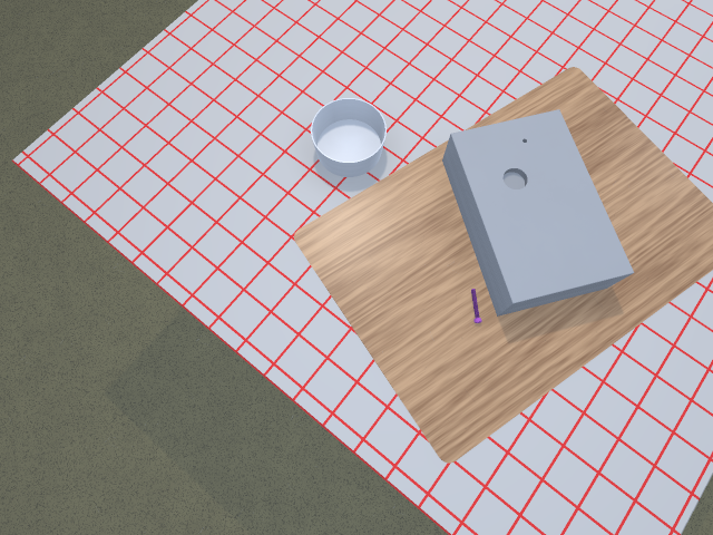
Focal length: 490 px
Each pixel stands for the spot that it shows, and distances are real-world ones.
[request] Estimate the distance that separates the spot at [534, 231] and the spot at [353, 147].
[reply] 22.9 cm
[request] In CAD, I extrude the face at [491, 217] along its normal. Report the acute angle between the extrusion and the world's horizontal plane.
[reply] 90°
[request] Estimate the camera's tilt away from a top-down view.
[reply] 19°
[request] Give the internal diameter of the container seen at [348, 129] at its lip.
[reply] 8.2 cm
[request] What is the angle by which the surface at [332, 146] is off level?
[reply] 0°
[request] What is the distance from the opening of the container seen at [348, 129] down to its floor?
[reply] 3.4 cm
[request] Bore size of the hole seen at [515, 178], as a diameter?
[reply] 2.5 cm
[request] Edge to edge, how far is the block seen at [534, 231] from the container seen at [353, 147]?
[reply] 6.9 cm
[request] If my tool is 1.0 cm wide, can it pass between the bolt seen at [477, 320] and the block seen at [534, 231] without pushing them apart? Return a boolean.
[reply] true
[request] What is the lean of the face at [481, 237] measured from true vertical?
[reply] 0°
